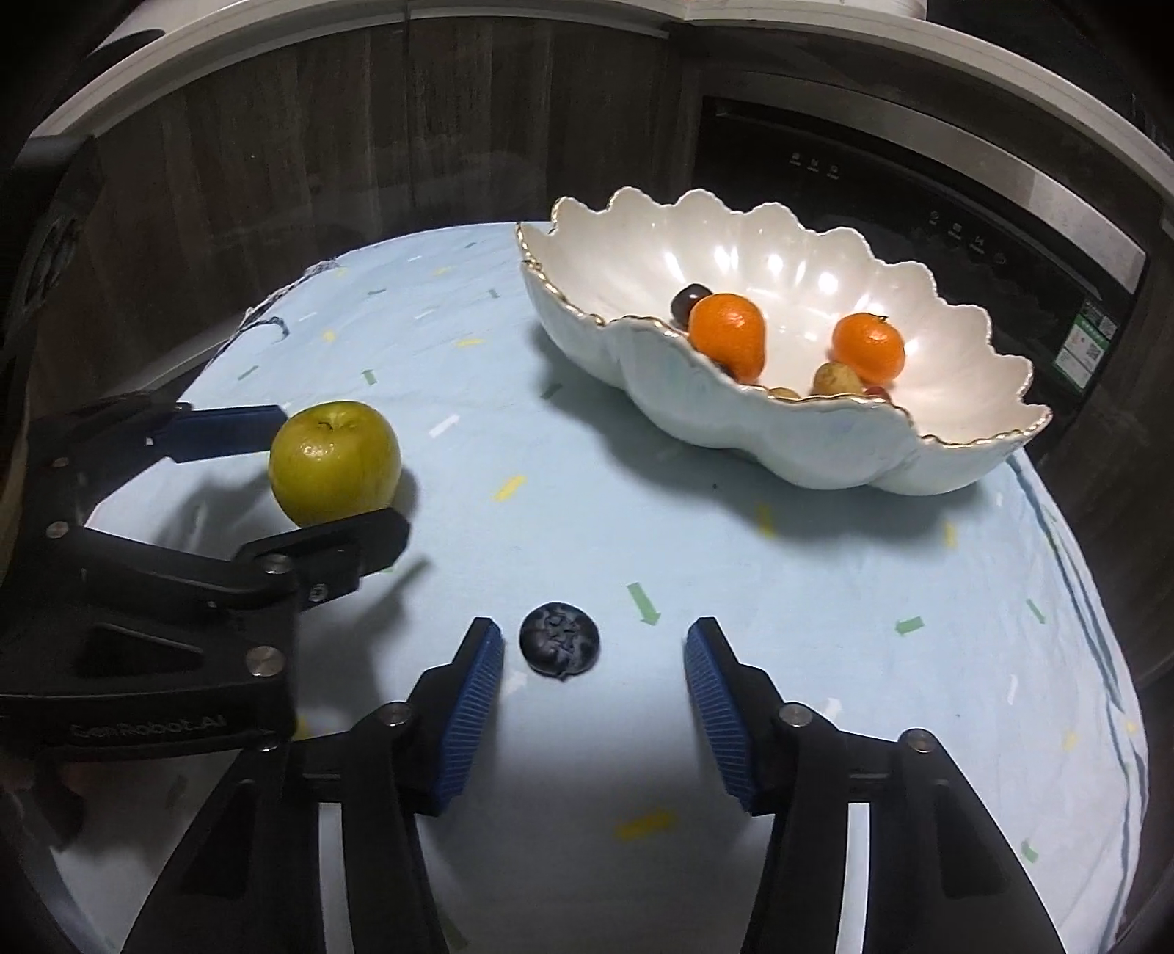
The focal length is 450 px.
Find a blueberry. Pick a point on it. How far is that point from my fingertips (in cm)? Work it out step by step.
Where the fingertips would meet: pixel (596, 630), depth ~ 12.9 cm
Blueberry: pixel (559, 637), depth ~ 11.7 cm
Forward = object depth - fingertip depth = 11.7 - 12.9 = -1.2 cm
Right of the fingertips ~ -1.0 cm
Down from the fingertips ~ -0.2 cm
Distance = sqrt(forward**2 + right**2 + down**2) = sqrt((-1.2)**2 + (-1.0)**2 + (-0.2)**2) = 1.6 cm
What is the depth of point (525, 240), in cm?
18.0
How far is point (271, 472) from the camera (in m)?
0.121
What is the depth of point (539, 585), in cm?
14.0
